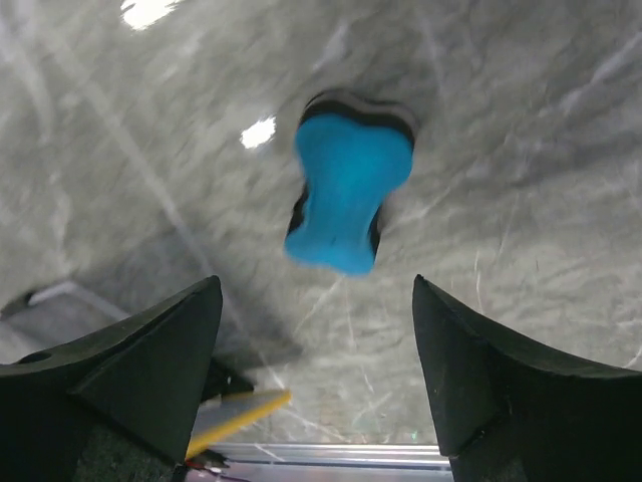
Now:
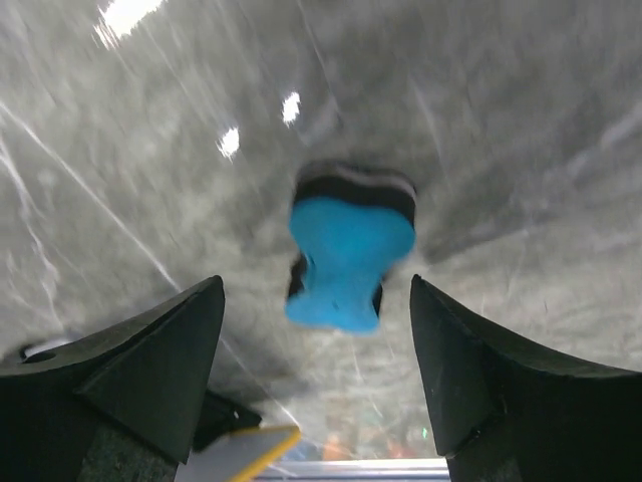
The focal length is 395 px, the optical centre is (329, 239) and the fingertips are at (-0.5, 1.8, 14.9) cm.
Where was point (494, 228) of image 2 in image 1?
[489, 171]
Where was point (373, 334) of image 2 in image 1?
[368, 281]
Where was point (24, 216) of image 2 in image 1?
[42, 145]
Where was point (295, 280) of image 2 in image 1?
[296, 215]
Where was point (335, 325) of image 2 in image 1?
[332, 267]
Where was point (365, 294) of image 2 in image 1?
[363, 227]
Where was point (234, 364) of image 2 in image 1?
[231, 321]
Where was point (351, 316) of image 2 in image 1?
[348, 255]
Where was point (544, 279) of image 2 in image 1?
[535, 232]
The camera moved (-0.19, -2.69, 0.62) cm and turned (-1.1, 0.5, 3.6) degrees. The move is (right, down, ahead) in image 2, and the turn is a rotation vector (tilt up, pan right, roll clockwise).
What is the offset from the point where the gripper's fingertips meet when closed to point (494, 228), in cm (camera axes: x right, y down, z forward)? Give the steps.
Match in image 1: (489, 171)
Lens distortion: small
With the camera's turn undone = (489, 171) rotated by (1.1, -0.5, -3.6) degrees = (481, 154)
Parallax in y = 154 − 228 = -74 px
Pixels from centre = 154 − 239 = -85 px
Depth = (focal length × move down − pixels from centre × move ahead) / parallax = (395 × (-2.69) − (-85) × 0.62) / (-74) = (-1062.55 − (-52.7)) / (-74) = -1009.85 / (-74) = 13.6 cm
Right of the camera = (x − centre x) × depth / focal length = (494 − 329) × 13.6 / 395 = 5.7 cm
Down from the camera = (y − centre y) × depth / focal length = (228 − 239) × 13.6 / 395 = -0.4 cm
From the fingertips = (right, down, depth) − fingertips = (5.7, -0.4, 13.6) − (-0.5, 1.8, 14.9) = (6.2, -2.2, -1.3) cm
Is that point where the fingertips would close? no
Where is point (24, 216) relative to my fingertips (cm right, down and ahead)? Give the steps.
Match in image 1: (42, 145)
Lens distortion: small
With the camera's turn undone = (42, 145) rotated by (1.1, -0.5, -3.6) degrees = (30, 155)
Parallax in y = 155 − 216 = -61 px
Pixels from centre = 155 − 239 = -84 px
Depth = (focal length × move down − pixels from centre × move ahead) / parallax = (395 × (-2.69) − (-84) × 0.62) / (-61) = (-1062.55 − (-52.08)) / (-61) = -1010.47 / (-61) = 16.6 cm
Right of the camera ≈ -13.0 cm
Down from the camera ≈ -1.0 cm
From the fingertips = (right, down, depth) − fingertips = (-13.0, -1.0, 16.6) − (-0.5, 1.8, 14.9) = (-12.5, -2.8, 1.7) cm
Is that point where the fingertips would close? no
